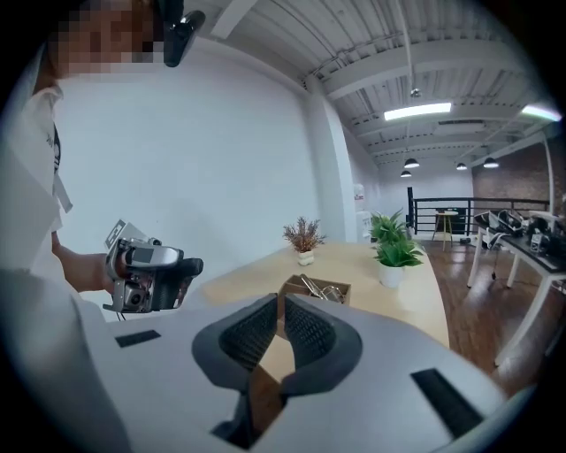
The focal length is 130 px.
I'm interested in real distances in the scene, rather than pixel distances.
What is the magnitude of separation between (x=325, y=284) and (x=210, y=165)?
0.877m

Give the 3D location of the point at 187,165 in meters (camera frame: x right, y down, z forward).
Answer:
(-0.539, -0.367, 0.643)

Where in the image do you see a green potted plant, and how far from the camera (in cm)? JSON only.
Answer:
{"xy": [393, 251], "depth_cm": 36.9}

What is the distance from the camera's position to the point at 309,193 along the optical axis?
4.577 feet

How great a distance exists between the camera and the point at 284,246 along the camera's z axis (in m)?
1.149

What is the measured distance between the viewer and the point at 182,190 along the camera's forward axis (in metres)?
0.635

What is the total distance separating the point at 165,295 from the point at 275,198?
1005 mm

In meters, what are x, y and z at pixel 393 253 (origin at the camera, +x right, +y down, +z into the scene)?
(0.381, 0.087, 0.369)

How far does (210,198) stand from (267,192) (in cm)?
44.0

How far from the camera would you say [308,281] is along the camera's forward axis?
1.178 feet

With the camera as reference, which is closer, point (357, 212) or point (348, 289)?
point (348, 289)

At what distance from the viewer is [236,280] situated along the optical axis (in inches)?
27.53

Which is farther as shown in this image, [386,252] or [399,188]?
[399,188]

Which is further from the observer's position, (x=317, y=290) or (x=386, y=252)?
(x=386, y=252)

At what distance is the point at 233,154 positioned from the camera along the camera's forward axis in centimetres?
82.9

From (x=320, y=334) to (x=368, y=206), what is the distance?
397.7cm

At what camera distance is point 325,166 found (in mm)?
1467

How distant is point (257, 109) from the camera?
93.8cm
